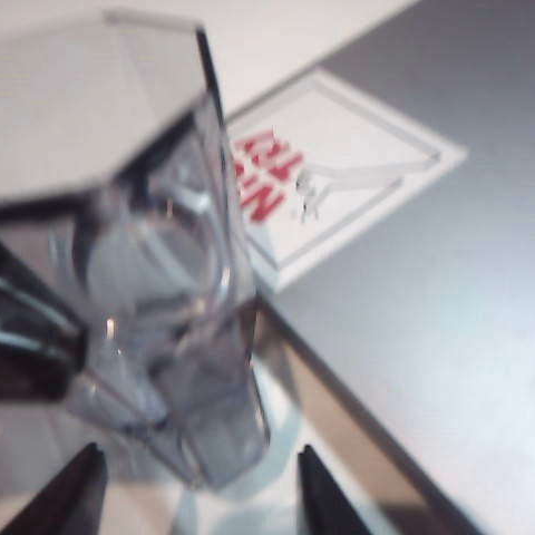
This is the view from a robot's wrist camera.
If the picture were mirrored horizontally, on which side of the white red-lettered sticker at 333,180 would the laptop at 490,279 show up, left or right?
left
With pixel x increasing to the right, is the laptop at 490,279's x-coordinate minus the image centre's x negative or positive?
positive
